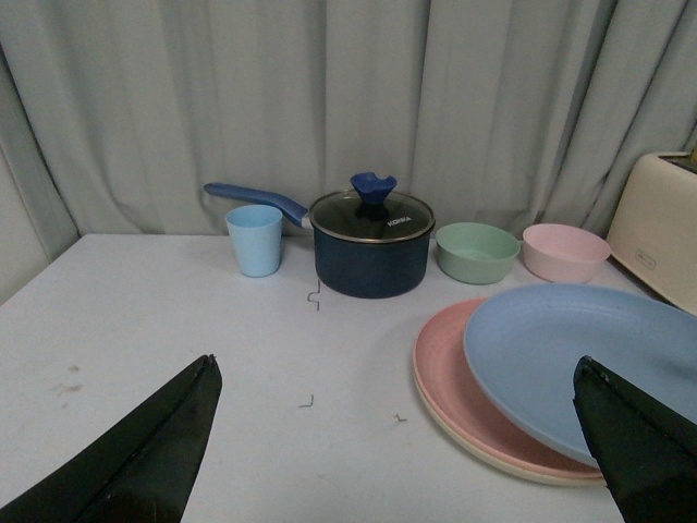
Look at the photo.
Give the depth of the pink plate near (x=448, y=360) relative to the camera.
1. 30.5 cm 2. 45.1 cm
2
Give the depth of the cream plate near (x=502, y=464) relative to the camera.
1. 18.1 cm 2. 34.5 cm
2
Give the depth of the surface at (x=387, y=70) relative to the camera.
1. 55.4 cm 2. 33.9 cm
1
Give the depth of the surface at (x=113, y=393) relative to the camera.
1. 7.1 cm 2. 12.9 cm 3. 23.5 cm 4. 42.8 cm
4
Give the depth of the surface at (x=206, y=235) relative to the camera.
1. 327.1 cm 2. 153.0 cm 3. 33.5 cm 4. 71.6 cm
4
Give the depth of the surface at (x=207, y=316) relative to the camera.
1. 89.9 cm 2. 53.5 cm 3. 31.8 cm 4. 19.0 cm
2
